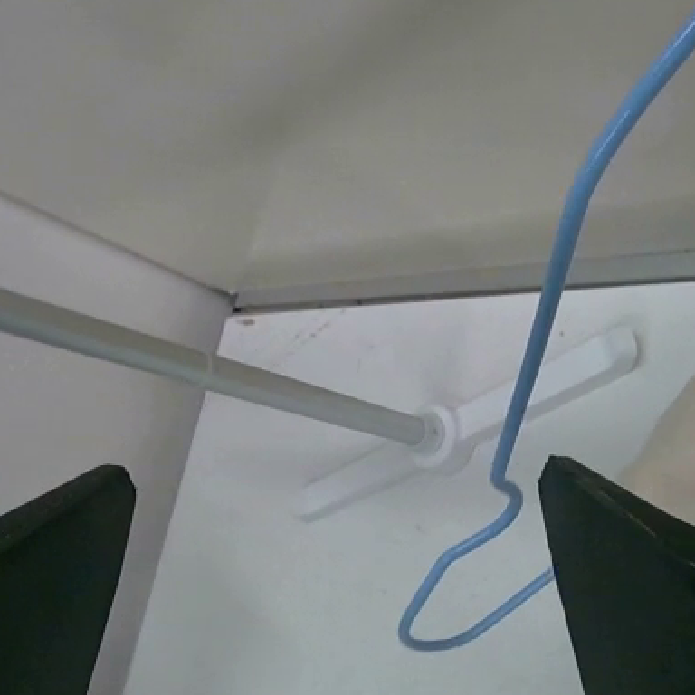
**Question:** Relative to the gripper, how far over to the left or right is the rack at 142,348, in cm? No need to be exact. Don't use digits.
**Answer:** Left: twelve centimetres

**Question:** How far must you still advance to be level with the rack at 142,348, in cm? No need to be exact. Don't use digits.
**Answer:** Twenty centimetres

